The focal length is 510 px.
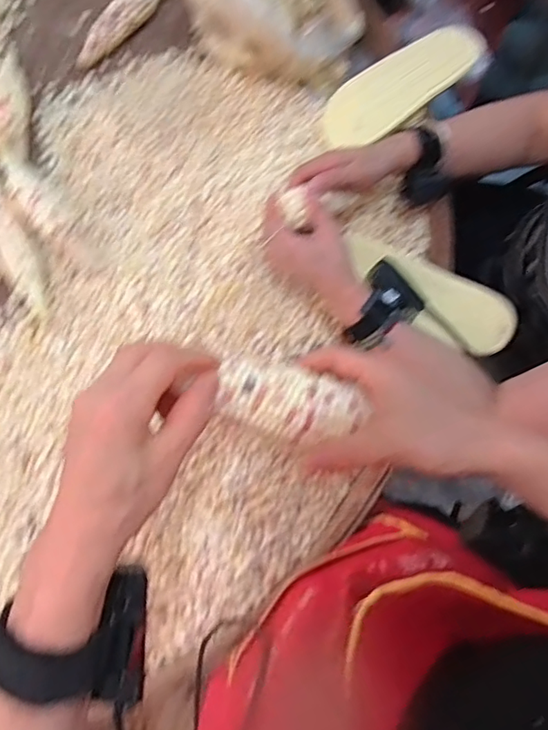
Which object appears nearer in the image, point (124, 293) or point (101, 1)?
point (124, 293)

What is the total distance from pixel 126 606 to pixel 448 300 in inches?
18.78

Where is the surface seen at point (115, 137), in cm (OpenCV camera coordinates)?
(-22.2, -31.9, 66.8)

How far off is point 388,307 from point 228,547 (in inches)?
12.37

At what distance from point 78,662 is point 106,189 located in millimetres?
552

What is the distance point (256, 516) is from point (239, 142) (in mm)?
487

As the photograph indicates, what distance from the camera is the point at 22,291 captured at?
602 millimetres

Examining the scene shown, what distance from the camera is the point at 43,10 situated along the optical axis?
71.8 centimetres

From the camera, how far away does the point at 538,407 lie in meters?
0.53

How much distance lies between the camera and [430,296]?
2.019 ft

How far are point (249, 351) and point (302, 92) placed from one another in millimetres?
401

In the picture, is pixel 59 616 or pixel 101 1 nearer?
pixel 59 616

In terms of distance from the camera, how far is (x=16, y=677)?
24.4cm

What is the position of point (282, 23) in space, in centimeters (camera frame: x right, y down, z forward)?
(1.1, -44.0, 61.3)

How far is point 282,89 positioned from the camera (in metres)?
0.71

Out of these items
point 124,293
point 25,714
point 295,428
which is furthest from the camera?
point 124,293

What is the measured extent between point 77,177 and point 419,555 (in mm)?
588

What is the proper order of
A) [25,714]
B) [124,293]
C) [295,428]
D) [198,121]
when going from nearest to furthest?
1. [25,714]
2. [295,428]
3. [124,293]
4. [198,121]

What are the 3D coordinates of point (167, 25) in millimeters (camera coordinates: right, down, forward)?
(-165, -531, 732)

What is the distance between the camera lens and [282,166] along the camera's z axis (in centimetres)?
66.8

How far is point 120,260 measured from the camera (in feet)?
2.05

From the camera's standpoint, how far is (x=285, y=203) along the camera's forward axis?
572mm

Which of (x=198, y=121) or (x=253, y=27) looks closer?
(x=253, y=27)
